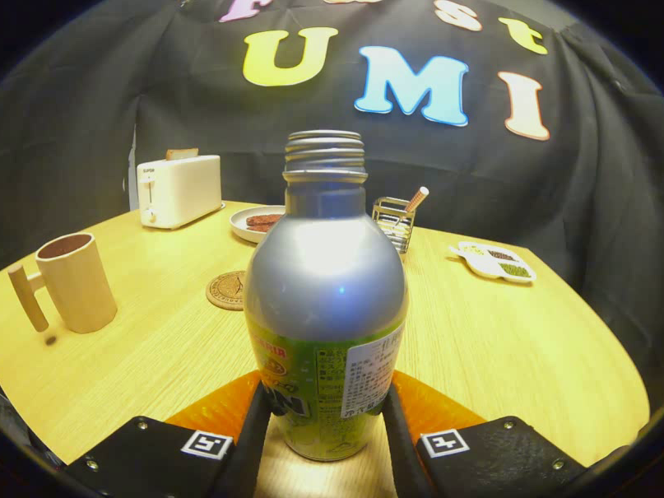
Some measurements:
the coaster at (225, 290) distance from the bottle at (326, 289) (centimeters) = 27.4
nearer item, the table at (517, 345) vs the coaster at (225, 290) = table
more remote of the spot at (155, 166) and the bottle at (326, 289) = spot at (155, 166)
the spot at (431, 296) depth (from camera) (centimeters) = 33.7
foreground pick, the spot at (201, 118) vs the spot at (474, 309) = spot at (474, 309)
